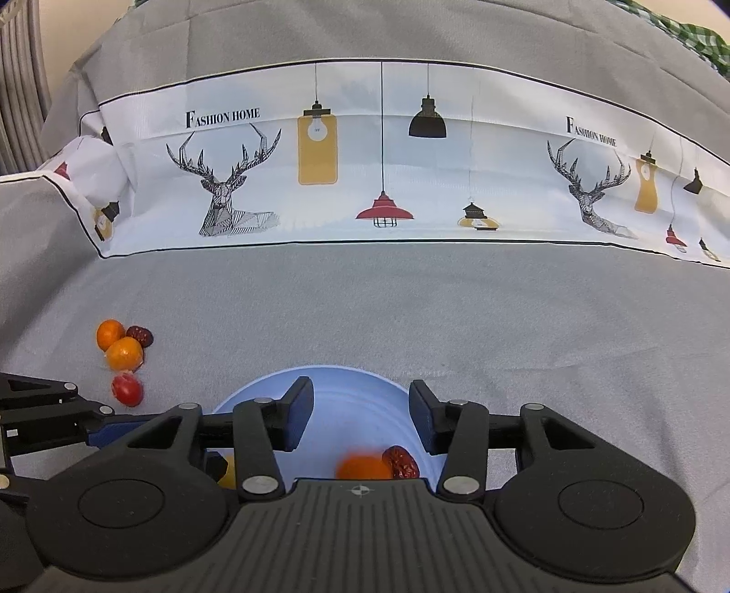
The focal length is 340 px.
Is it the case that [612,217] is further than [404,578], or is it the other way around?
[612,217]

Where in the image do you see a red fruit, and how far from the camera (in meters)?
(127, 389), 0.258 meters

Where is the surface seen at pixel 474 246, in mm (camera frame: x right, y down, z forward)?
(150, -81, 433)

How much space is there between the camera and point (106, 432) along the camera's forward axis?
0.395 feet

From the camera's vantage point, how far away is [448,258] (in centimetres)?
41.6

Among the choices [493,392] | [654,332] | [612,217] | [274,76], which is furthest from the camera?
[612,217]

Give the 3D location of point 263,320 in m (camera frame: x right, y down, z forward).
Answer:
(-0.103, 0.014, 0.349)

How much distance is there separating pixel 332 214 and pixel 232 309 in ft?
0.697

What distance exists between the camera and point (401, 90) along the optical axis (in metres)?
0.435

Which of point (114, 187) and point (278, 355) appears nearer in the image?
point (278, 355)

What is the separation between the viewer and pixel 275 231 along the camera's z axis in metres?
0.465

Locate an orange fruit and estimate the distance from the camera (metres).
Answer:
[363, 468], 0.211 metres

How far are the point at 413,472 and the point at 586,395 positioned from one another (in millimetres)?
189

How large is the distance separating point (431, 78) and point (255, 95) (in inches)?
10.75

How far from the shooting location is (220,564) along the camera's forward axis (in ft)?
0.112

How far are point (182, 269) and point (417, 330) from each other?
0.312 metres

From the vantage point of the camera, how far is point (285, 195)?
50.0 centimetres

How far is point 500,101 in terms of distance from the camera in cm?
42.8

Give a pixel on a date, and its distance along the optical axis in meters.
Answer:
(402,462), 0.224 meters

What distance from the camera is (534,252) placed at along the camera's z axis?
0.427 metres
